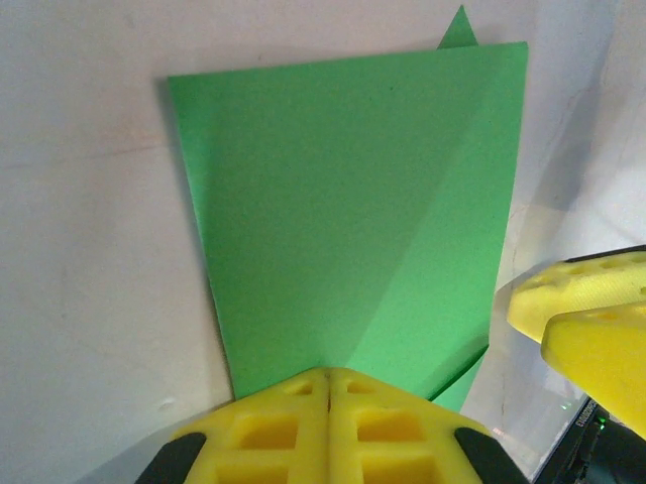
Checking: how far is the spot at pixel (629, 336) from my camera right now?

4.0 inches

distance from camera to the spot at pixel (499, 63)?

4.1 inches

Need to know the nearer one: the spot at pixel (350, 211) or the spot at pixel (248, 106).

the spot at pixel (248, 106)

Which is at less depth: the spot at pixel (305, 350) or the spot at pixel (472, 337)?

the spot at pixel (305, 350)

